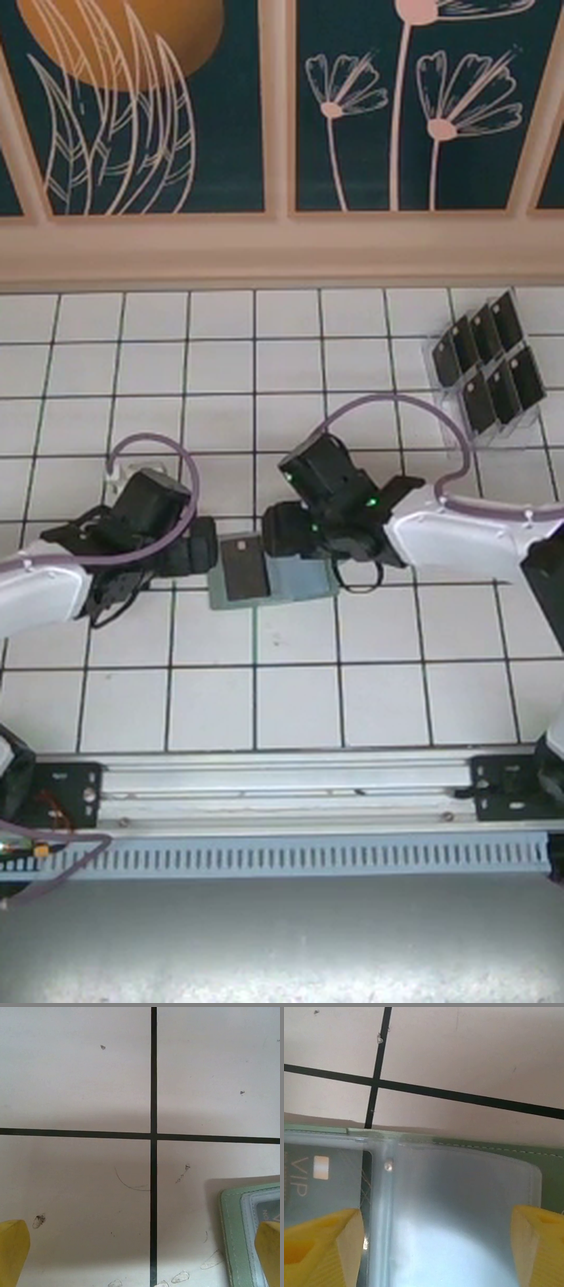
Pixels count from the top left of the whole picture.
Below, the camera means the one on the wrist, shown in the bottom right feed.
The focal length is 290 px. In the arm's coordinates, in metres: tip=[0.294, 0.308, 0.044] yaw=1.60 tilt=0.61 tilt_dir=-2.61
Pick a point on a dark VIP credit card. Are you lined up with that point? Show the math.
Dark VIP credit card: pixel (318, 1179)
Where the gripper would land if lowered straight down: (457, 1201)
Error right in the picture ~ -0.074 m
Error up in the picture ~ 0.007 m
Picture right, in the arm's axes = (cos(yaw), sin(yaw)) = (cos(1.60), sin(1.60)) = (-0.029, 1.000)
Picture up, in the arm's axes = (-sin(yaw), cos(yaw)) = (-1.000, -0.029)
Move = error right * picture right + error up * picture up = -0.074 * (-0.029, 1.000) + 0.007 * (-1.000, -0.029) = (-0.005, -0.074) m
Goal = tip + move = (0.294, 0.308) + (-0.005, -0.074) = (0.289, 0.234) m
Length of the move = sqrt((-0.005)**2 + (-0.074)**2) = 0.074 m
Lined up (within 0.02 m)? 0.074 >= 0.02, so no
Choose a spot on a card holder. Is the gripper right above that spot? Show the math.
Card holder: pixel (552, 1164)
Where the gripper would land if lowered straight down: (457, 1201)
Error right in the picture ~ 0.038 m
Error up in the picture ~ 0.016 m
Picture right, in the arm's axes = (cos(yaw), sin(yaw)) = (cos(1.60), sin(1.60)) = (-0.029, 1.000)
Picture up, in the arm's axes = (-sin(yaw), cos(yaw)) = (-1.000, -0.029)
Move = error right * picture right + error up * picture up = 0.038 * (-0.029, 1.000) + 0.016 * (-1.000, -0.029) = (-0.017, 0.038) m
Goal = tip + move = (0.294, 0.308) + (-0.017, 0.038) = (0.277, 0.346) m
Length of the move = sqrt((-0.017)**2 + 0.038**2) = 0.042 m
Lined up (within 0.02 m)? 0.042 >= 0.02, so no
